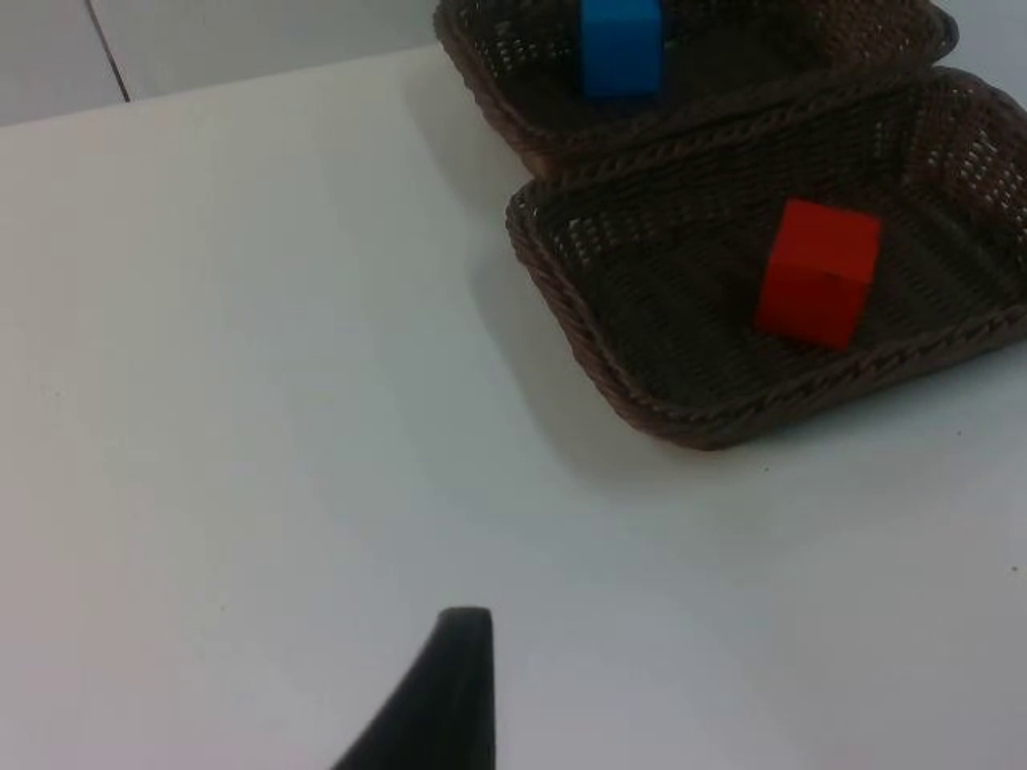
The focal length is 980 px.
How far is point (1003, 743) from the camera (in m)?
0.391
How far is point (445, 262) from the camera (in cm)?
59.1
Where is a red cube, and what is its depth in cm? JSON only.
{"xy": [817, 273], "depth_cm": 48.0}
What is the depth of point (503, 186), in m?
0.635
